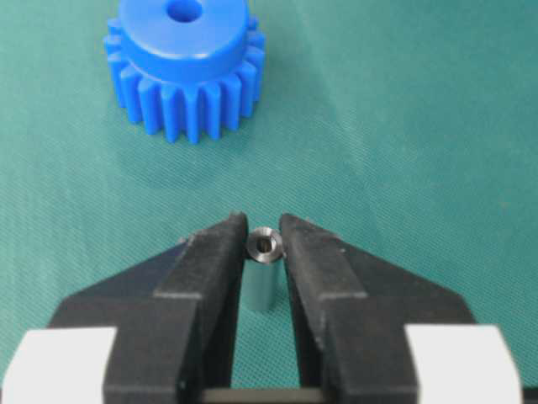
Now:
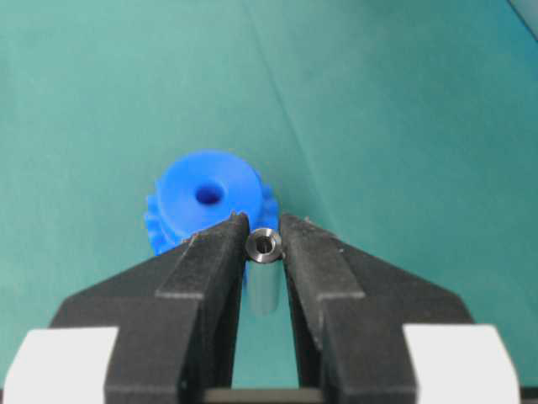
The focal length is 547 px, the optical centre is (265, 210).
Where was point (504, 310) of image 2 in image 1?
[508, 171]
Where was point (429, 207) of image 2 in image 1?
[426, 63]
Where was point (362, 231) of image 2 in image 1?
[351, 83]
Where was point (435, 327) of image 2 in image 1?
on the gripper
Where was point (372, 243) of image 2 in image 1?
[362, 96]
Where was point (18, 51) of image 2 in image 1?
out of view
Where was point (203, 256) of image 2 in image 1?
on the gripper
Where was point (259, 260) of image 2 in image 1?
moved
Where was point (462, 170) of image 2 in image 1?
[464, 28]
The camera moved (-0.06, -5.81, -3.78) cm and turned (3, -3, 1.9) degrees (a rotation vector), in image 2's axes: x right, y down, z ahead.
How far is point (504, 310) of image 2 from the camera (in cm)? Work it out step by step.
Same point in image 1: (508, 171)
Lens distortion: small
With the camera's turn undone = (508, 171) rotated by (-3, 3, -1.9) degrees = (541, 190)
Parallax in y = 190 - 310 = -120 px
Pixels from centre = 190 - 210 = -20 px
Depth = (focal length * move down - pixels from centre * move ahead) / parallax = (547 * (-5.81) - (-20) * (-3.78)) / (-120) = (-3178.07 - 75.6) / (-120) = -3253.67 / (-120) = 27.1 cm
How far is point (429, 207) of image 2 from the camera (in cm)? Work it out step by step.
Same point in image 1: (426, 63)
Lens distortion: small
With the camera's turn undone = (426, 63) rotated by (-3, 3, -1.9) degrees = (451, 85)
Parallax in y = 85 - 207 = -122 px
Pixels from centre = 85 - 210 = -125 px
Depth = (focal length * move down - pixels from centre * move ahead) / parallax = (547 * (-5.81) - (-125) * (-3.78)) / (-122) = (-3178.07 - 472.5) / (-122) = -3650.57 / (-122) = 29.9 cm
